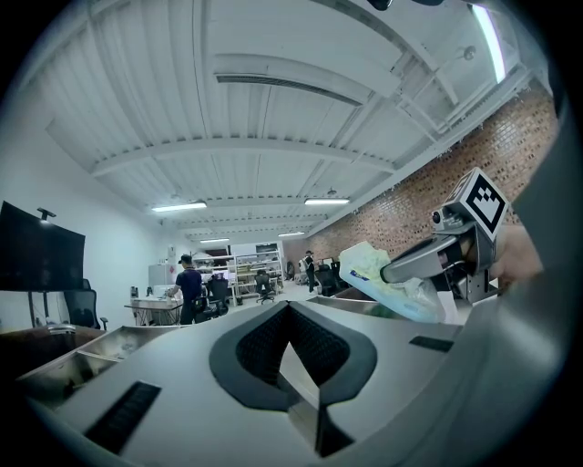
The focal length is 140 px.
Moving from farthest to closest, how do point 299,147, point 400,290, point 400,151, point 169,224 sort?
point 169,224 > point 400,151 > point 299,147 > point 400,290

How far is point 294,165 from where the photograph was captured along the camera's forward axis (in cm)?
244.0

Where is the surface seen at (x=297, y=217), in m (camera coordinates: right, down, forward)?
(0.161, -0.487, 4.313)

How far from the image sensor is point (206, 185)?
2.46 m

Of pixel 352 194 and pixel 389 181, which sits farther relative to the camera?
pixel 352 194

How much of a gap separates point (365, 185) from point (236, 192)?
332.7 centimetres

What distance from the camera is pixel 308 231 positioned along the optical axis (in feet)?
15.22

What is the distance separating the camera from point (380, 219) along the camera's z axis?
315.0 centimetres

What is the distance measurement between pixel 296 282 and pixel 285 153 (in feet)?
12.02

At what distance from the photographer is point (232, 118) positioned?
132.6 centimetres

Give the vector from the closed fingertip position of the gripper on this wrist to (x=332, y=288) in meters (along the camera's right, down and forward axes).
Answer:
(0.881, 1.196, 2.780)

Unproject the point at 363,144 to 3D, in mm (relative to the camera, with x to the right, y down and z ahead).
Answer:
(1250, -1566, 2032)

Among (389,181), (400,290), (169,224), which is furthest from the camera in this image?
(169,224)

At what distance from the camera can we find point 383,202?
10.005ft

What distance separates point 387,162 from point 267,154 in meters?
2.56

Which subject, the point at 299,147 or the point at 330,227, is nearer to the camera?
the point at 299,147

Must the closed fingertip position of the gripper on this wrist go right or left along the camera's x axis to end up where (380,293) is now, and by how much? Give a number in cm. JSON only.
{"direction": "right", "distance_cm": 10.4}

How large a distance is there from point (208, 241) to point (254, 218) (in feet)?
5.86

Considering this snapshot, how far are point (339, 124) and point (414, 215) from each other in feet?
7.85

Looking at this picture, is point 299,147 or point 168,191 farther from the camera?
point 168,191

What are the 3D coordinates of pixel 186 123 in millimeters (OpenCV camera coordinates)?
(-1321, -1365, 1182)

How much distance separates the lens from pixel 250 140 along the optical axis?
1666 millimetres

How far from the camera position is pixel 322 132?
5.824ft

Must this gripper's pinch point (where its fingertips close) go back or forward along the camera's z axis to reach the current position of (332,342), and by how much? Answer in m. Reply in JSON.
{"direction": "back", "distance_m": 0.053}

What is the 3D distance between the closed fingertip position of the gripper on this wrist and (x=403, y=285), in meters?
0.14

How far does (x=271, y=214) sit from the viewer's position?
4172 millimetres

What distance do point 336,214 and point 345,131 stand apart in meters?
2.73
